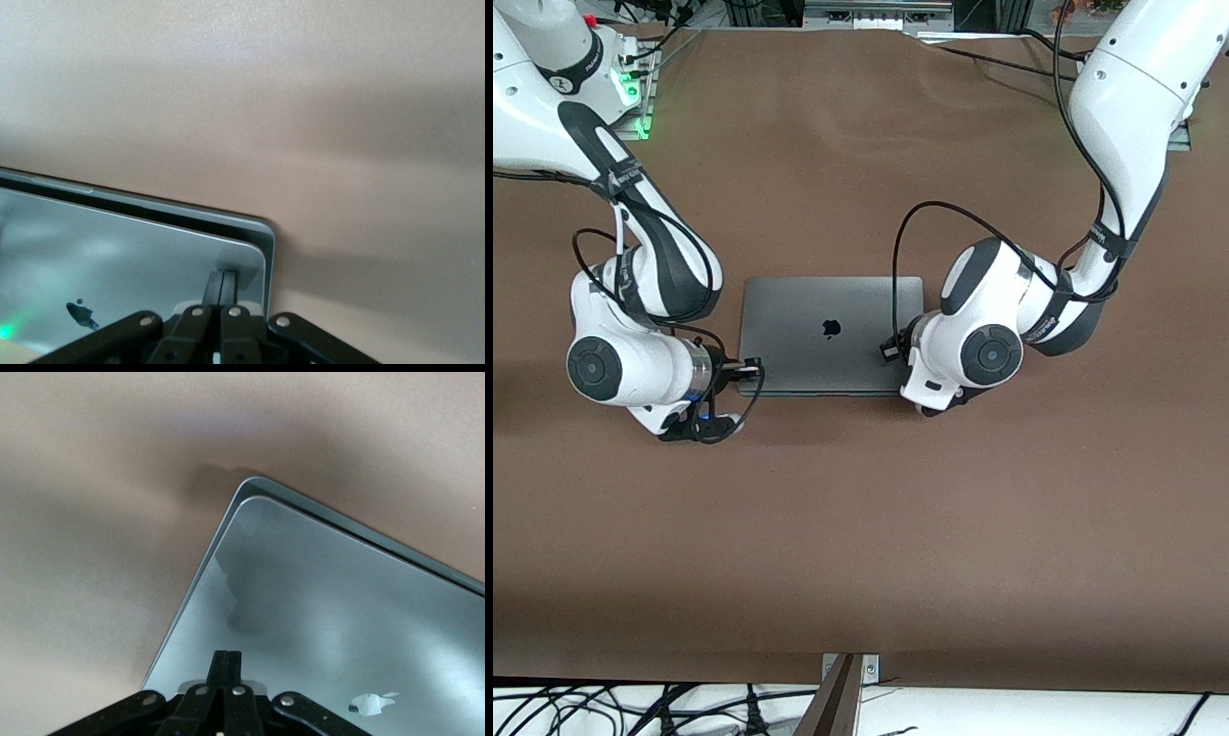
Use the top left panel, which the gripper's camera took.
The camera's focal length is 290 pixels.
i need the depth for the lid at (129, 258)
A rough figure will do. 186 mm
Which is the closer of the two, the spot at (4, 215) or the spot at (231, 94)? the spot at (231, 94)
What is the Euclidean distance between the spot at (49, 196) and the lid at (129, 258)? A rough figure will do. 81 mm
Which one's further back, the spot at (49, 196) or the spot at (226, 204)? the spot at (49, 196)
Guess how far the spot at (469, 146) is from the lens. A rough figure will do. 125 mm
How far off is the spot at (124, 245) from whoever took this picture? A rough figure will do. 182 mm
